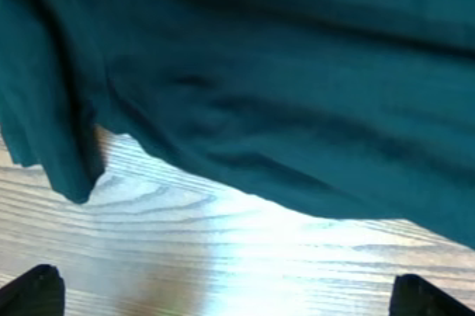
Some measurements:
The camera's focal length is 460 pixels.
To line the gripper up with the cloth at <373, 42> in its own frame, it must move 0.010 m up.
The TCP must translate sideways to align with the cloth at <373, 42>, by 0.072 m right.
The forward offset of the cloth at <373, 42> from the gripper's fingertips along the tool axis is 0.153 m.
